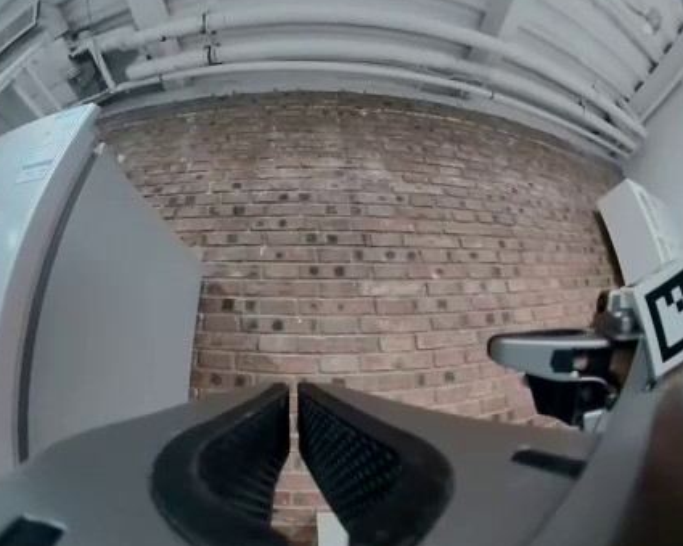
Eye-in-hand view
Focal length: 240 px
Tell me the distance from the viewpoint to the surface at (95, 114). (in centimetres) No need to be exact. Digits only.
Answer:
17
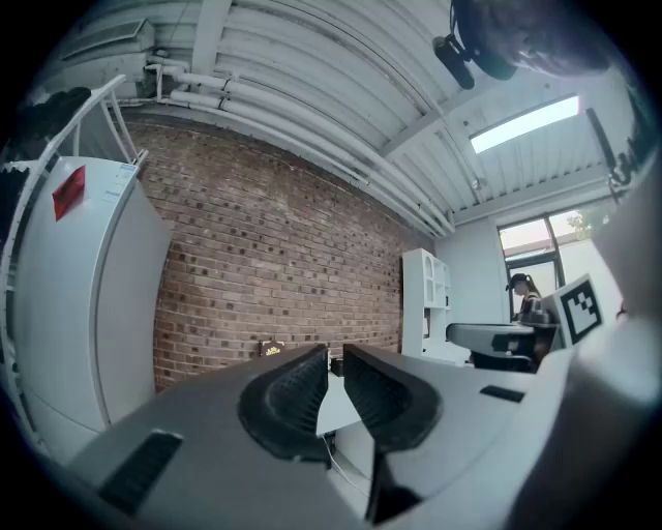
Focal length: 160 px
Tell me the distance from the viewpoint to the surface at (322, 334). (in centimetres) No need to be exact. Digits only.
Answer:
113
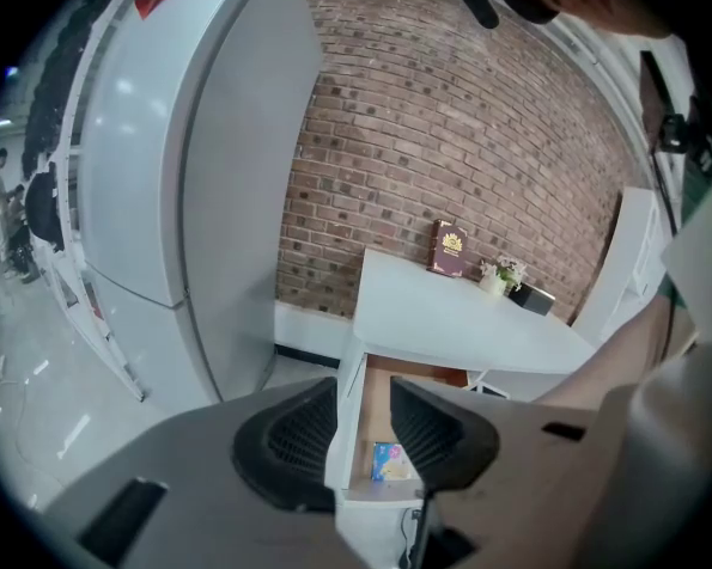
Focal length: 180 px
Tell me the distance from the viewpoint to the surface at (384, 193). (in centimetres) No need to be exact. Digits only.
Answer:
70
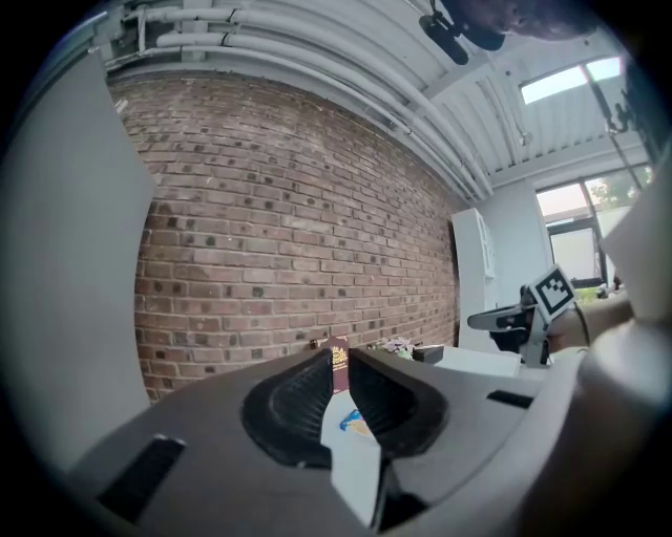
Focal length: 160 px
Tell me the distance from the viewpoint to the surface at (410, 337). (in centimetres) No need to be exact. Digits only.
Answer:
94
